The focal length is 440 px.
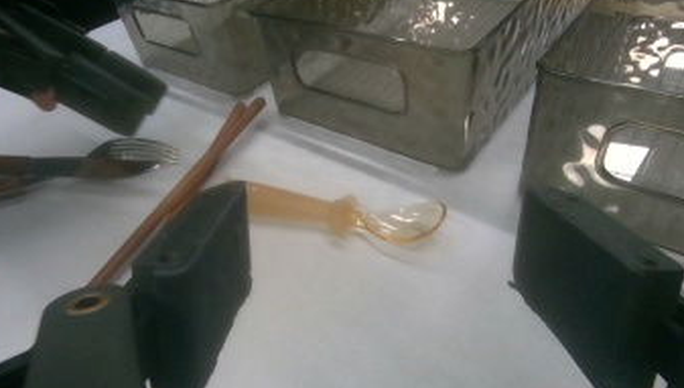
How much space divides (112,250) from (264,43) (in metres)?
0.157

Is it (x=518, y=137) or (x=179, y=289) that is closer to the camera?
(x=179, y=289)

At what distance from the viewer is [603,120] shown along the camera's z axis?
17.9 cm

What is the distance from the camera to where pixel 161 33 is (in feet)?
1.183

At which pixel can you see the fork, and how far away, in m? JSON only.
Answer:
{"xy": [130, 153], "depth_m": 0.287}

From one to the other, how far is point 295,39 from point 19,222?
0.205 metres

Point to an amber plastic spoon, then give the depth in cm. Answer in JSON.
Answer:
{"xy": [339, 212], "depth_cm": 24.0}

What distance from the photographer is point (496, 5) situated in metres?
0.417

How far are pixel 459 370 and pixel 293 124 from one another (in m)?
0.200

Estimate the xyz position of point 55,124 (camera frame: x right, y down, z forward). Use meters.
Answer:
(-0.233, -0.056, 0.356)

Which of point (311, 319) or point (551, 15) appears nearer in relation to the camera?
point (311, 319)

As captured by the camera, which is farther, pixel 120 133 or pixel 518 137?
pixel 518 137

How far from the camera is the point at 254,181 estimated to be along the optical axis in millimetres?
274

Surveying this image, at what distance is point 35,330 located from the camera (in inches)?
8.41

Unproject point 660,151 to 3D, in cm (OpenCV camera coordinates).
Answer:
(12.7, -1.7, 17.4)

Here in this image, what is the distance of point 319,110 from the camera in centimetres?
29.4

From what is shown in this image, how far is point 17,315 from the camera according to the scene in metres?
0.221

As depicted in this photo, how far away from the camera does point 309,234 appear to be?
0.778 feet

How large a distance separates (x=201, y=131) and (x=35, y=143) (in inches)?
5.35
